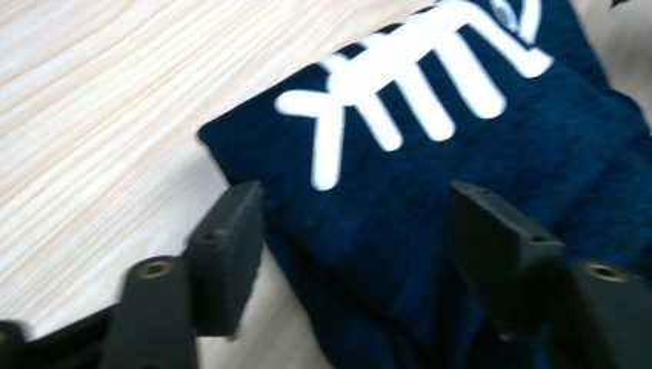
which is deeper the point at <260, 100> or the point at <263, 19>
Reply in plain English.
I'd go with the point at <263, 19>.
How far apart, point to point, are the pale wooden tabletop seen at <99, 116> and the point at <236, 63>? Reply in plain English.
Approximately 0.075 m.
The point at <260, 100> and the point at <39, 317>: distance? Reply in plain English.
Around 0.126 m.
In this picture, how far from the camera is the pale wooden tabletop seen at <99, 116>? Reply in plain English.
Close to 0.166 m.
